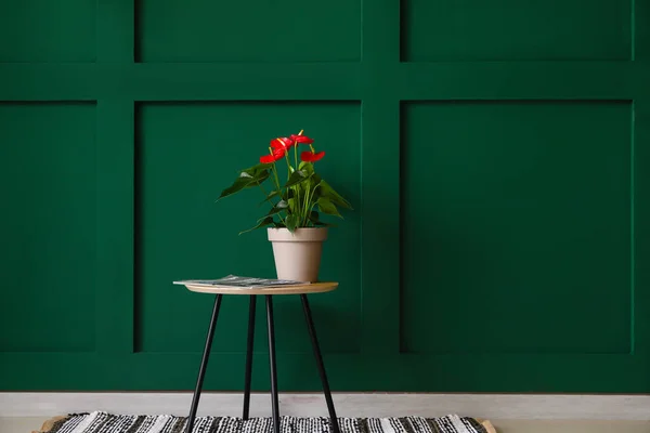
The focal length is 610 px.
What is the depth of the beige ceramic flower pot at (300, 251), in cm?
186.5
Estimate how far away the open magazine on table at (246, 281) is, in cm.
177.2
